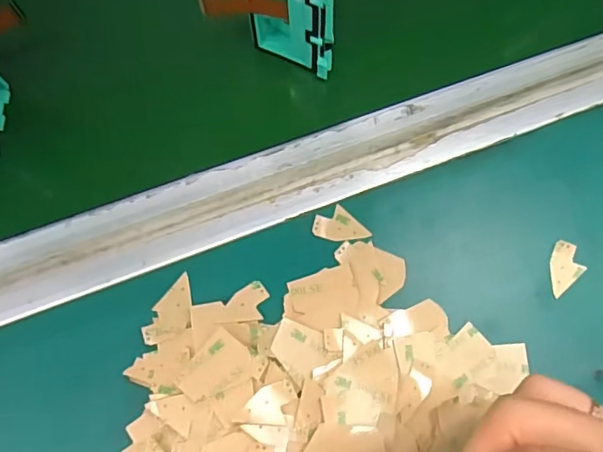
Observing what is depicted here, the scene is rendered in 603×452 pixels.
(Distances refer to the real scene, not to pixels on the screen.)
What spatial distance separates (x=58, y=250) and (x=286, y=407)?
0.13 m

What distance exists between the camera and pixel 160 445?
0.23 metres

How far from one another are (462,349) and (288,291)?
0.270 ft

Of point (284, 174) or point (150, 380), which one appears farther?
point (284, 174)

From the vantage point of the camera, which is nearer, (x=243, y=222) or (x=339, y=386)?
(x=339, y=386)

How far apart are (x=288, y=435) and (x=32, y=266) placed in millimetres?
137

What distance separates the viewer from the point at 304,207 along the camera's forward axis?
0.859ft

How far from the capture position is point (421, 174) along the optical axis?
0.871 ft

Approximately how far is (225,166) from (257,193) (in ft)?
0.07

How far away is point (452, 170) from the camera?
0.27m

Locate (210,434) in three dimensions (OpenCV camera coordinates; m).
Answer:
(-0.036, 0.084, 0.223)

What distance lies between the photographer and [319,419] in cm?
22.2

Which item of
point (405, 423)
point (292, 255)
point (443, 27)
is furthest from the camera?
point (443, 27)

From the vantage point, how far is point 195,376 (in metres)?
0.23

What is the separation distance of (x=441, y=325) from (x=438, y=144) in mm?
90

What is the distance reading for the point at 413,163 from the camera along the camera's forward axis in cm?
26.5

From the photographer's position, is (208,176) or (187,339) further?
(208,176)

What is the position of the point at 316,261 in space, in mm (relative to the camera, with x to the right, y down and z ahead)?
(7, 16, 252)

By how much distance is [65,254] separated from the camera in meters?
0.26

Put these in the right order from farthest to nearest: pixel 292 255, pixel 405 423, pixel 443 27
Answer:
pixel 443 27 > pixel 292 255 > pixel 405 423

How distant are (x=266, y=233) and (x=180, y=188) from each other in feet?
0.15

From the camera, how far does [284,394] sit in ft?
0.74

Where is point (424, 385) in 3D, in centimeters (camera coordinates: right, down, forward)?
(5.3, 6.8, 22.9)
